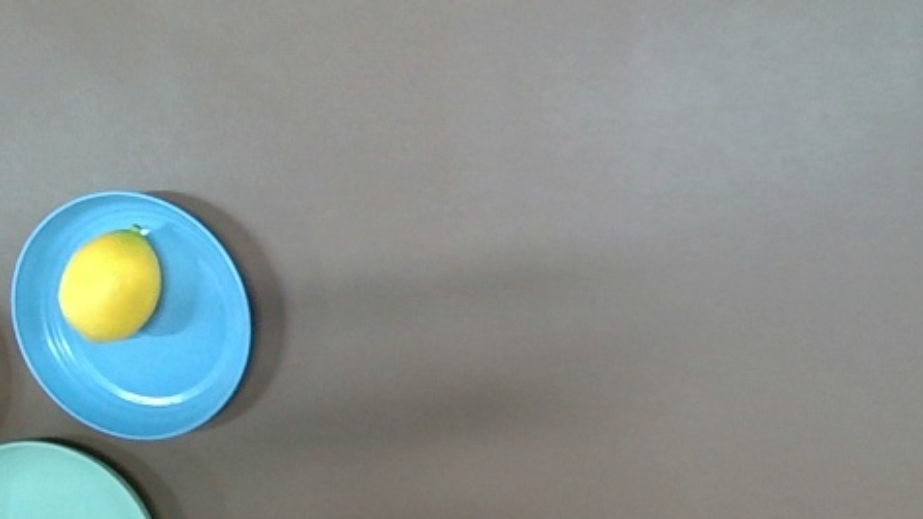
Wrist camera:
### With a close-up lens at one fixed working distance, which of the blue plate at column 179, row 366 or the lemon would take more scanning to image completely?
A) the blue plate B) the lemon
A

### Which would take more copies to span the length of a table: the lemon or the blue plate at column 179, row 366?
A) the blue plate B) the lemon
B

